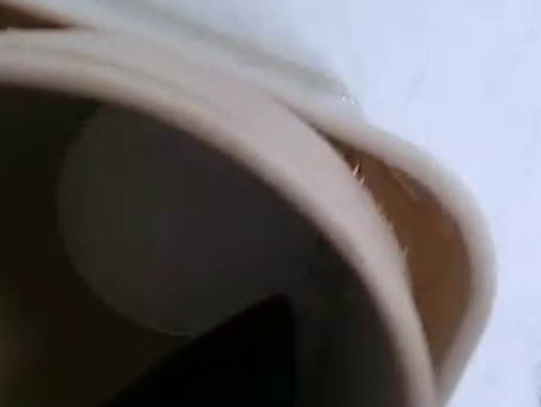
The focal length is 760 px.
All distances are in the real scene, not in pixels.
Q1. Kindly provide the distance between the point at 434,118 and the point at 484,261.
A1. Just about 2.0 in.

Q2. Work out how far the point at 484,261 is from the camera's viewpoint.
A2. Its depth is about 9.9 in.

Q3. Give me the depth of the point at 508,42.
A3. The point at 508,42 sits about 10.2 in away.

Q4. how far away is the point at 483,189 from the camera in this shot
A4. About 10.1 in.

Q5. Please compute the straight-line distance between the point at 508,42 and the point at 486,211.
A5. Around 2.3 in.

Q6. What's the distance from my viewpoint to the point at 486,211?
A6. 10.1 in.

